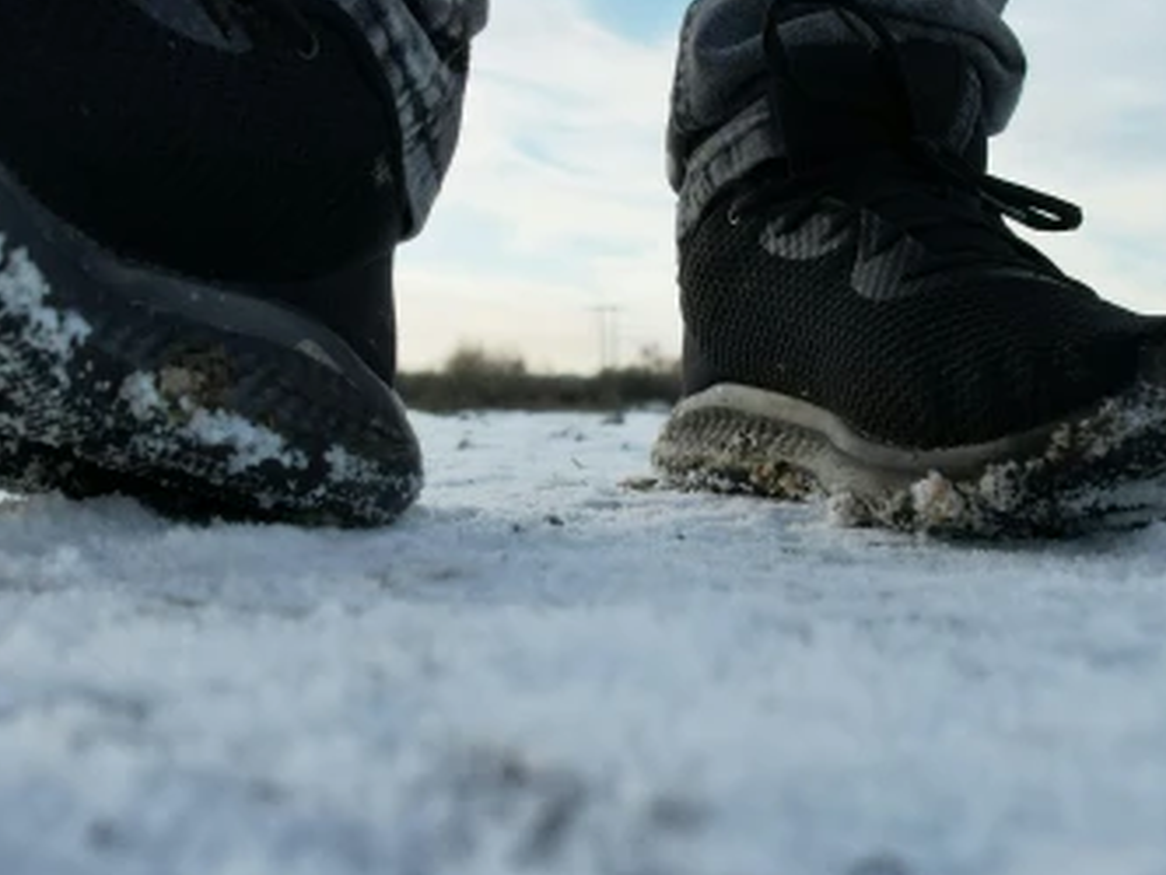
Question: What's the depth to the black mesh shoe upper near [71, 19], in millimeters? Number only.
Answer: 522

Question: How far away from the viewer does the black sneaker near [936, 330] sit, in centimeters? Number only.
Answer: 62.8

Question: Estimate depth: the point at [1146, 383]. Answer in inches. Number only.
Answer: 23.0

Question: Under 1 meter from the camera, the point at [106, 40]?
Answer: Yes

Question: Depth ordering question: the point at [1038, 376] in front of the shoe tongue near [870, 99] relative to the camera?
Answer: Yes

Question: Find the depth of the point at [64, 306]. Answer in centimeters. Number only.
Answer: 50.0

